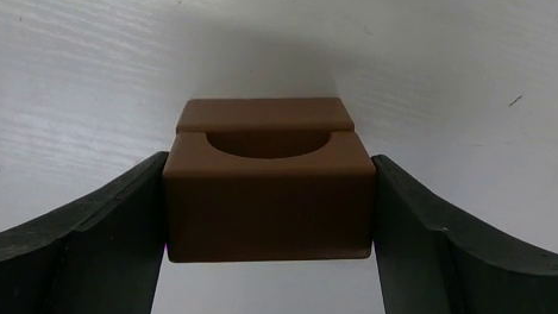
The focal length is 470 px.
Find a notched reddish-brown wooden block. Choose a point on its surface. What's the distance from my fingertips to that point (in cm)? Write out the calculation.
Where the fingertips would meet: at (270, 164), depth ≈ 14.9 cm
Notched reddish-brown wooden block: at (276, 186), depth ≈ 12.7 cm
Forward = object depth − fingertip depth = 12.7 − 14.9 = -2.2 cm
Right of the fingertips ≈ 0.2 cm
Down from the fingertips ≈ 0.3 cm
Distance = √(forward² + right² + down²) = √((-2.2)² + 0.2² + 0.3²) = 2.2 cm
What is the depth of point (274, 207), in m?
0.129
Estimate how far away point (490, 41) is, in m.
0.180
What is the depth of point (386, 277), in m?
0.128
